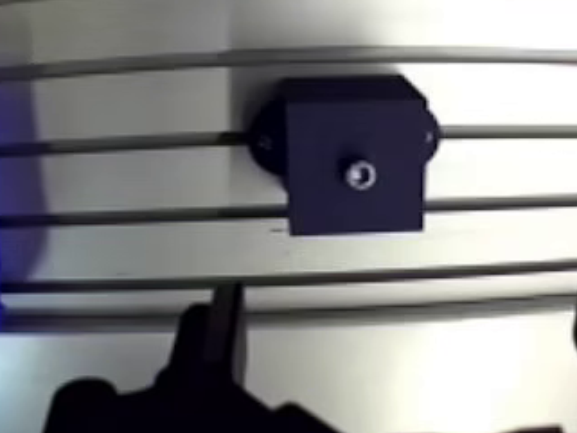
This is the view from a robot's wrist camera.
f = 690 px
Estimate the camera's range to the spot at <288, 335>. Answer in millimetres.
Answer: 471 millimetres.
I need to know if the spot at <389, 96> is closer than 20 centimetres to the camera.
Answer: No.
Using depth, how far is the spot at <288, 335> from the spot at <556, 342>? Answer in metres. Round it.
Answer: 0.20 metres.
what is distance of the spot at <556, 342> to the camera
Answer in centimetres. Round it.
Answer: 49 centimetres.
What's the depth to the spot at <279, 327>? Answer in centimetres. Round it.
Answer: 47 centimetres.
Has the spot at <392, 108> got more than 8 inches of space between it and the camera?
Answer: Yes.
